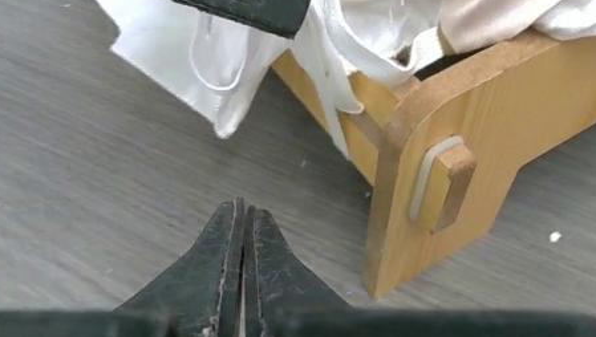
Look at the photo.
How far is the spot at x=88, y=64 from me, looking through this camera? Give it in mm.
It's roughly 331 mm from the lens.
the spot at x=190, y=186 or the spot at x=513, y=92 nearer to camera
That's the spot at x=513, y=92.
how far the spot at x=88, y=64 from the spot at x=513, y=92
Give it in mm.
Estimated: 249 mm.
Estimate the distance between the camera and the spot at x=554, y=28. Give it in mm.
Close to 161 mm.
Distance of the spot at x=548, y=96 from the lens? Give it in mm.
It's roughly 187 mm from the lens.
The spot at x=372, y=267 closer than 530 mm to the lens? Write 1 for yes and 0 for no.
1
